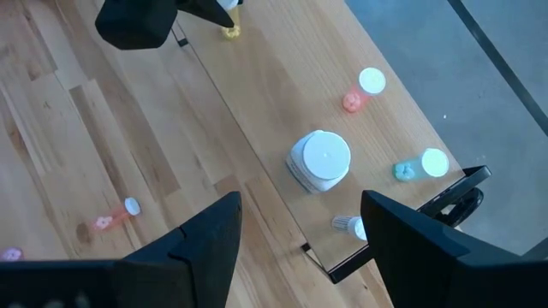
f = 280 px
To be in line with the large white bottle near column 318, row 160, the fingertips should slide 20 millimetres right.
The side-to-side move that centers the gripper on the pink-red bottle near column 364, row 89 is 70 millimetres right.
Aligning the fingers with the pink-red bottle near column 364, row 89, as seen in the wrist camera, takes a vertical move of 22 millimetres up.
